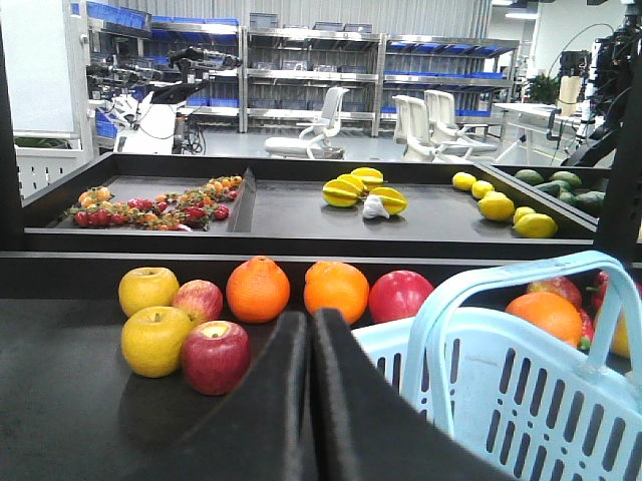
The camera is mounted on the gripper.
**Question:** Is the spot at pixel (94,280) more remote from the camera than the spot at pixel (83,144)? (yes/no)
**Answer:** no

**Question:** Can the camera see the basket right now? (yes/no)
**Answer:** yes

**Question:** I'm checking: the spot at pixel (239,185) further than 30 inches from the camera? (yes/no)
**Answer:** yes

